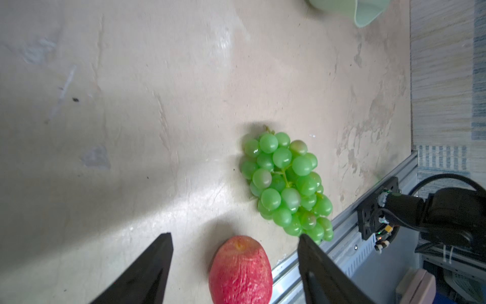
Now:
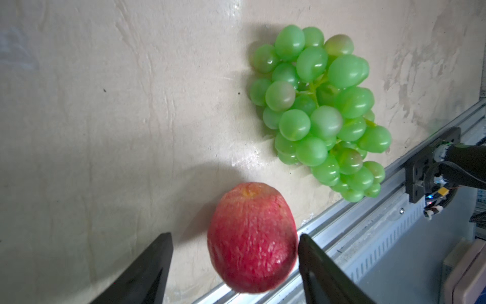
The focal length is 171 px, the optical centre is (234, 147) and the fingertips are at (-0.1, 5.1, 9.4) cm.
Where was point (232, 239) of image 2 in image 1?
[229, 282]
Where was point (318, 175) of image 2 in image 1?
[287, 231]
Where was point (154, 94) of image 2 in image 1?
[178, 176]
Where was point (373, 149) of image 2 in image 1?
[322, 213]
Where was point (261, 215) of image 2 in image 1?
[249, 265]
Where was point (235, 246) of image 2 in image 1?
[231, 288]
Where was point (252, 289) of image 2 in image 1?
out of view
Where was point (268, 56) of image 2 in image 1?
[254, 148]
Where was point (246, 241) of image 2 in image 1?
[239, 284]
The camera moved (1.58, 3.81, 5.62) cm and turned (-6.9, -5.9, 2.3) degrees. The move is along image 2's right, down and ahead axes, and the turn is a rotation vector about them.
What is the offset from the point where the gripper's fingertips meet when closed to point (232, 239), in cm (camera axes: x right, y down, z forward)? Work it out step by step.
Same point in image 1: (229, 282)
Lens distortion: small
Without the rotation = (229, 282) rotated by (6.9, 5.9, -2.3) degrees = (251, 251)
Shift in x = 251 − 232 = 19 px
Pixels from centre = 251 − 234 = 17 px
Depth = (focal length × move right − pixels from centre × move ahead) / shift = (171 × 1.58 − 17 × 5.62) / 19 = (270.18 − 95.54) / 19 = 174.64 / 19 = 9.2 cm
Right of the camera ≈ -0.1 cm
Down from the camera ≈ 4.7 cm
From the fingertips = (right, down, depth) − fingertips = (-0.1, 4.7, 9.2) − (-0.1, 5.1, 9.4) = (0.0, -0.4, -0.2) cm
Between the fingers? yes
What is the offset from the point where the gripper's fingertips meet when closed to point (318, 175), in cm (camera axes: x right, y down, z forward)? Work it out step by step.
Same point in image 1: (287, 231)
Lens distortion: small, but non-square pixels can throw off triangulation
Estimated depth ≈ 12.5 cm
Right of the camera = (x − centre x) × depth / focal length = (318 − 234) × 12.5 / 171 = 6.1 cm
Down from the camera = (y − centre y) × depth / focal length = (175 − 147) × 12.5 / 171 = 2.0 cm
From the fingertips = (right, down, depth) − fingertips = (6.1, 2.0, 12.5) − (-0.1, 5.1, 9.4) = (6.2, -3.1, 3.1) cm
Between the fingers? no
